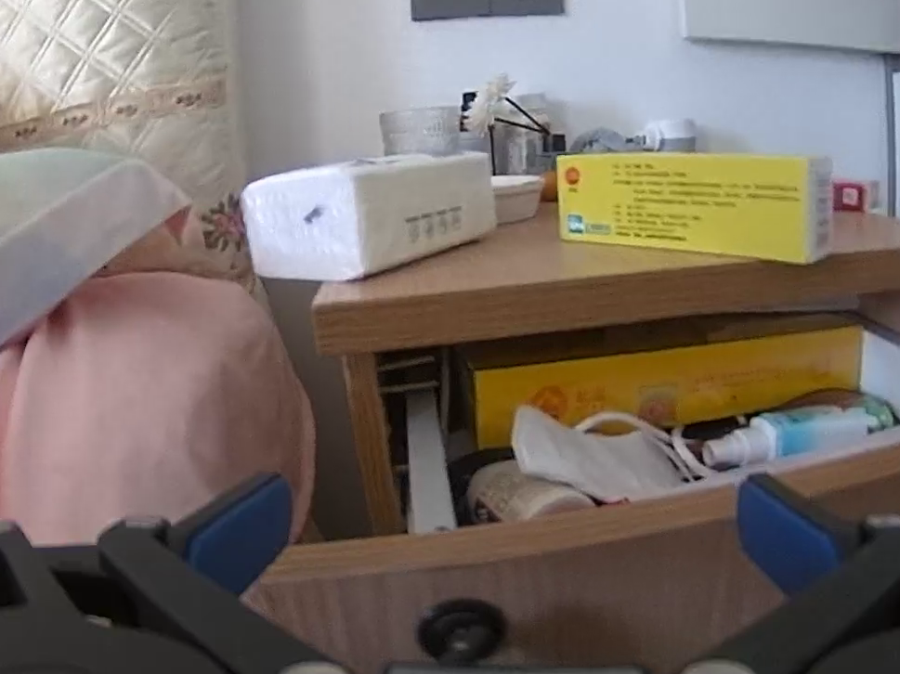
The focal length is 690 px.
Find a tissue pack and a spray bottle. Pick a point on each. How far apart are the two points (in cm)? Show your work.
Tissue pack: pixel (379, 217), depth ≈ 35.1 cm
Spray bottle: pixel (796, 431), depth ≈ 38.5 cm
Offset in the image plane ≈ 26.7 cm
Depth offset = 38.5 - 35.1 = 3.4 cm
Distance = sqrt(offset in the image plane^2 + depth offset^2) = sqrt(26.7^2 + 3.4^2) = 26.9 cm
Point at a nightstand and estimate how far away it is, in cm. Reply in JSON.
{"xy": [620, 278], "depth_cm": 33.0}
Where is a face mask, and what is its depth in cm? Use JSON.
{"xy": [593, 454], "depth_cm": 35.6}
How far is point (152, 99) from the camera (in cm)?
53.8
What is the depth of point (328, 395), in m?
0.77
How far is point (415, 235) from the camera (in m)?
0.38
